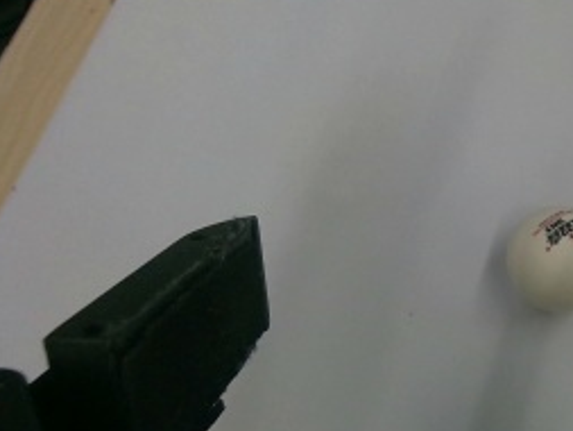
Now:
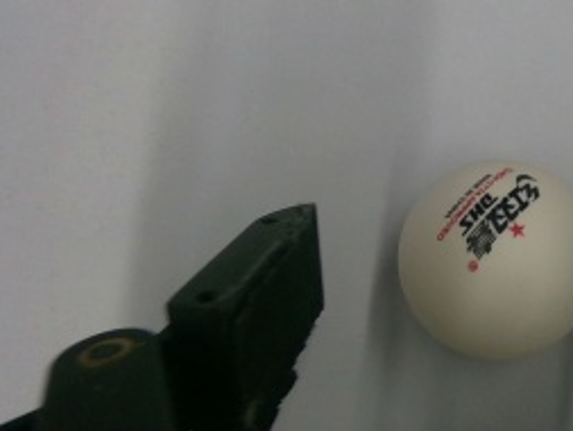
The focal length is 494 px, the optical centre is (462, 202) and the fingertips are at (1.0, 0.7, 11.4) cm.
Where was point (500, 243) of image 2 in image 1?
[563, 241]
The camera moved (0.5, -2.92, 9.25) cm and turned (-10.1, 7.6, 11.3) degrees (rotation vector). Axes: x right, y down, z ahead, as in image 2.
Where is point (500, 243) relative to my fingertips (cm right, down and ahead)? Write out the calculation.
Same point in image 1: (563, 241)
Lens distortion: small
Corrected for the turn = (563, 241) rotated by (10.1, -7.6, -11.3) degrees = (494, 140)
Shift in y = 140 - 243 = -103 px
Pixels from centre = 140 - 202 = -62 px
Depth = (focal length * move down - pixels from centre * move ahead) / shift = (494 * (-2.92) - (-62) * 9.25) / (-103) = (-1442.48 - (-573.5)) / (-103) = -868.98 / (-103) = 8.4 cm
Right of the camera = (x - centre x) * depth / focal length = (500 - 462) * 8.4 / 494 = 0.6 cm
Down from the camera = (y - centre y) * depth / focal length = (243 - 202) * 8.4 / 494 = 0.7 cm
Offset = (right, down, depth) - fingertips = (0.6, 0.7, 8.4) - (1.0, 0.7, 11.4) = (-0.4, 0.0, -3.0) cm
Is that point where the fingertips would close? maybe
